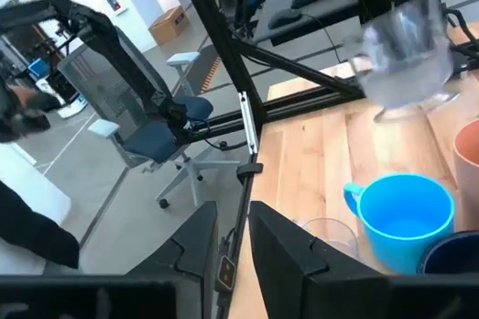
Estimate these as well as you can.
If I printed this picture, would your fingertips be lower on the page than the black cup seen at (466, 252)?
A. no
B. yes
A
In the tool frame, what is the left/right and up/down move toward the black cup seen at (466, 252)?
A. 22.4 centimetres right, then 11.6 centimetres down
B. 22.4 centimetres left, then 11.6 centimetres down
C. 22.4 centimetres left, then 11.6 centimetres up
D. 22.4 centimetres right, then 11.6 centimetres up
A
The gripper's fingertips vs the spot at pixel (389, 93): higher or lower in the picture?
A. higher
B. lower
B
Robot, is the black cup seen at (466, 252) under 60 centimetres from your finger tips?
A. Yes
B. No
A
